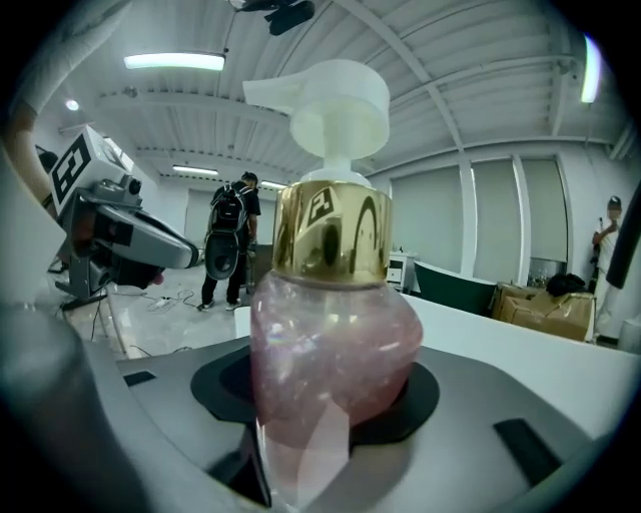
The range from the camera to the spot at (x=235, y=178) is 4.16 m.
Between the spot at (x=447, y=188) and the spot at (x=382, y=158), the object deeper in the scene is the spot at (x=382, y=158).
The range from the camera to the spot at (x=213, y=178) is 4.18 m.
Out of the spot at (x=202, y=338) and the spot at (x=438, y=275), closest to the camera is the spot at (x=202, y=338).
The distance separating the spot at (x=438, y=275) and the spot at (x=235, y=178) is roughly 5.63 m.
